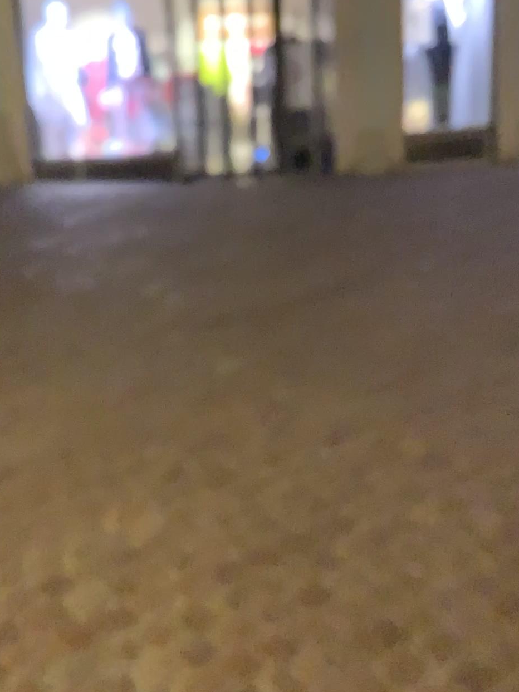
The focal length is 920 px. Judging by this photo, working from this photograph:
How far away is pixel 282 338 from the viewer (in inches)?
156

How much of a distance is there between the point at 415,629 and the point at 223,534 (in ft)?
1.97

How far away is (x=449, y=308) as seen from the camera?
4.34 meters

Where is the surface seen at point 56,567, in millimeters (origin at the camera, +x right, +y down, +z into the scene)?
(-520, 569, 2326)

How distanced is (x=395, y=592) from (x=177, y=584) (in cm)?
53

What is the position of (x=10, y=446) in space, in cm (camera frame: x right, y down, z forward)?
(-82, 33, 297)

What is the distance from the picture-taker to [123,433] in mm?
3069

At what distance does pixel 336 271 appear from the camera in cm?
493

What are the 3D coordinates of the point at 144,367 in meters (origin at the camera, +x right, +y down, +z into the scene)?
(-0.46, 0.08, 3.63)

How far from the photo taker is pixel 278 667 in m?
1.99

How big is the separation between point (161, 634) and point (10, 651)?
336 mm

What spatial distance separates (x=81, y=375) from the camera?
3542mm

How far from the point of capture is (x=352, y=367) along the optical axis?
3656mm

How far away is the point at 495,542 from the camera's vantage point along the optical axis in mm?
2489

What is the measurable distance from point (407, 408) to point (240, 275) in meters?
1.79

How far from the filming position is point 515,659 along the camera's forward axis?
6.71 ft
